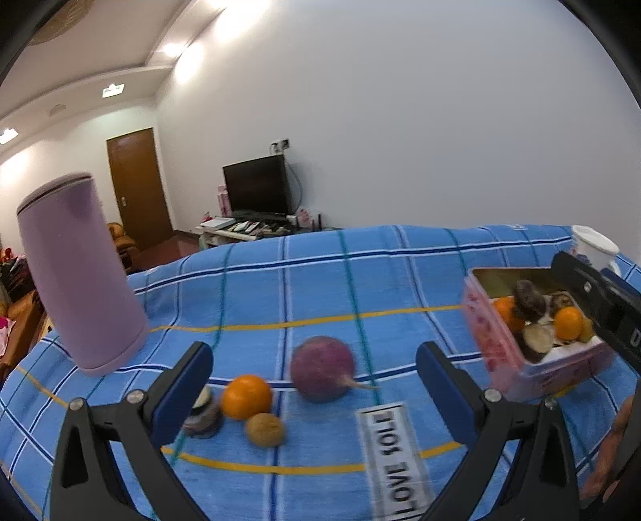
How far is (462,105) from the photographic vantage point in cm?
81.5

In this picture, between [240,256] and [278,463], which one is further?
[240,256]

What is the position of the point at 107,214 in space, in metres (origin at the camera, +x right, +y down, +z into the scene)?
(-3.324, -0.963, 2.825)

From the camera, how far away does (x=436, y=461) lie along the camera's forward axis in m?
0.11

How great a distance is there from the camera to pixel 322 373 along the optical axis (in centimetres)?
15.8

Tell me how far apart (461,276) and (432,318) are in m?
0.09

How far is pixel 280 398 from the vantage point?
0.18 meters

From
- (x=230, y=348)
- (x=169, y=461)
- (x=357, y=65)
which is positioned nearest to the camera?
(x=169, y=461)

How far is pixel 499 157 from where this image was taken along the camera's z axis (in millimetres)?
816

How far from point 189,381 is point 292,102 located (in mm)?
1828

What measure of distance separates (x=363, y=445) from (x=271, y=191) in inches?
69.22

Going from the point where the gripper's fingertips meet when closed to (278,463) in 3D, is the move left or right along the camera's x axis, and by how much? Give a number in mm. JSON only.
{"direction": "left", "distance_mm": 24}

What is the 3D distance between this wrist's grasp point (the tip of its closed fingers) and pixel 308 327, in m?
0.13

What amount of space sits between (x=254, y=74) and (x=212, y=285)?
2046 millimetres

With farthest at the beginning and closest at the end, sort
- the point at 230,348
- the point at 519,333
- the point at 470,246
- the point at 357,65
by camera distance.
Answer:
the point at 357,65, the point at 470,246, the point at 230,348, the point at 519,333

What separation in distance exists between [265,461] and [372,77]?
156.1 centimetres

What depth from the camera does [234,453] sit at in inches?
5.30

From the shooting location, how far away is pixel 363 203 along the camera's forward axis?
4.749ft

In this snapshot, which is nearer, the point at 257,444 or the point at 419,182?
the point at 257,444

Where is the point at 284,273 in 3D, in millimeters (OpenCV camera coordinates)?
(-36, -1, 298)

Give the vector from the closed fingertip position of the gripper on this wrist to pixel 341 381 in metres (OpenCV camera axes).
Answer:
(0.019, 0.040, 0.027)

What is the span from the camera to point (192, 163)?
2.61 meters

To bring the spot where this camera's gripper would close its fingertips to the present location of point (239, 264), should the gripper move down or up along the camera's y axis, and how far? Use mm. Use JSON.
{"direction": "up", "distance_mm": 48}

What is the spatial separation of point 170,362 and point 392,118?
4.607 ft

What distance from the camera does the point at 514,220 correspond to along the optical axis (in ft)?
2.92

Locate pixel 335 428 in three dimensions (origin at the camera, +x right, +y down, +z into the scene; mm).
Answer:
(16, 111, 151)
